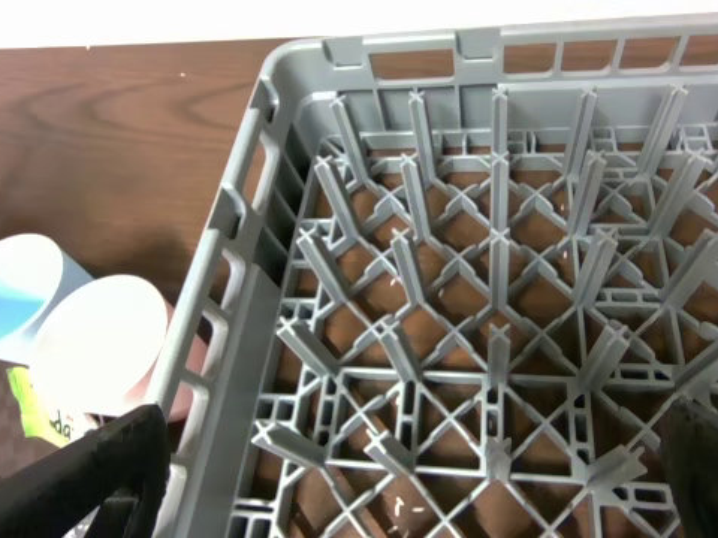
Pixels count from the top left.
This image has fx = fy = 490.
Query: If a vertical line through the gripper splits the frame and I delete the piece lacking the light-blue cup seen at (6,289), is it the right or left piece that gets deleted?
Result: Right
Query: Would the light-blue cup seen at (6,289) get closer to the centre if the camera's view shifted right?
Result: No
